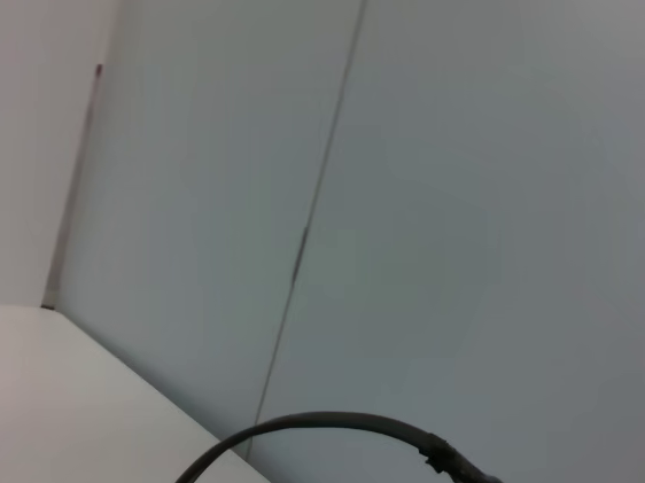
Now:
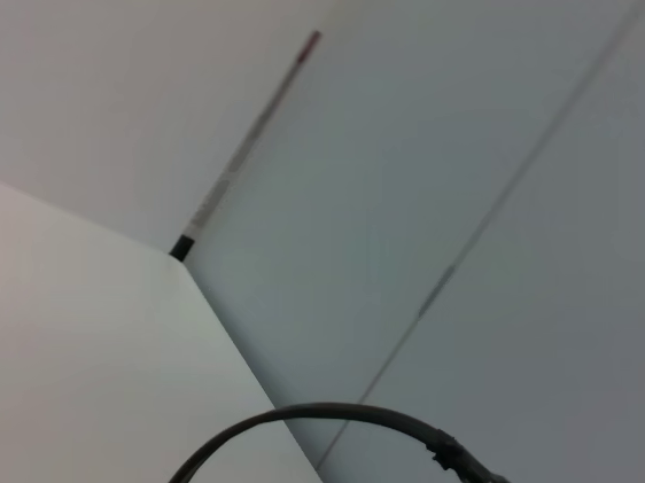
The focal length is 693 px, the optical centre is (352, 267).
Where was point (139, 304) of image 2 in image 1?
[19, 366]
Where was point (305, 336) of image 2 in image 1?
[196, 339]
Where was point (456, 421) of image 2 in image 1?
[351, 365]
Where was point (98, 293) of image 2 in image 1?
out of view
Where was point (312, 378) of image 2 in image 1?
[215, 375]
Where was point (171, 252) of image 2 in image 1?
[42, 305]
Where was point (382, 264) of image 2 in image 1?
[244, 246]
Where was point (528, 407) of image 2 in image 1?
[406, 330]
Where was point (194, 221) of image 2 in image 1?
[52, 272]
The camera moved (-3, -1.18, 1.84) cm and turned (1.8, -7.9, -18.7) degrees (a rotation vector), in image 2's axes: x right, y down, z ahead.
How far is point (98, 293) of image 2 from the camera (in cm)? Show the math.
Match in image 1: out of view, so can't triangulate
Estimated depth ~ 62.4 cm
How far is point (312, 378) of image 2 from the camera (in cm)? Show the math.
Match in image 1: (215, 375)
Lens distortion: small
Corrected for the turn = (215, 375) rotated by (-1.8, 7.9, 18.7) degrees = (280, 361)
Parallax in x = 280 - 312 = -32 px
Pixels from centre = 280 - 352 = -72 px
Depth = (focal length * move right - pixels from centre * move ahead) / parallax = (693 * (-3) - (-72) * 1.84) / (-32) = (-2079 - (-132.48)) / (-32) = -1946.52 / (-32) = 60.8 cm
